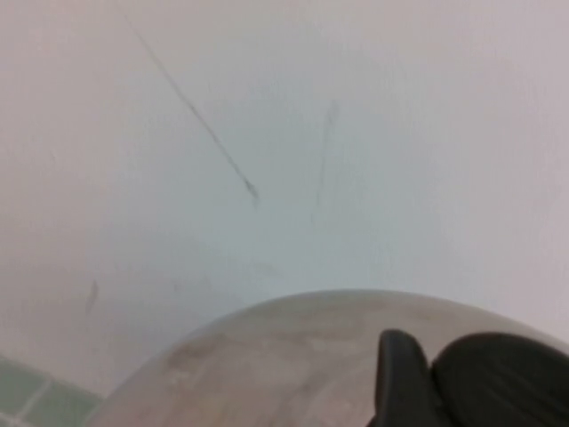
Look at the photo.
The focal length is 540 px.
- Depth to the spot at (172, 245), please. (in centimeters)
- Its depth is about 34.3 cm.
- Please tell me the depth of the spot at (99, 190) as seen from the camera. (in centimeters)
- It's 34.7 cm away.
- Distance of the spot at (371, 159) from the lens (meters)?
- 0.274 m or so.
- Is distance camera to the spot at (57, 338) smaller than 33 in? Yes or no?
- Yes.
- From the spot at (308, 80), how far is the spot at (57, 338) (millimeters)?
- They're about 291 mm apart.
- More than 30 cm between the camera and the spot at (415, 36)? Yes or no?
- No.
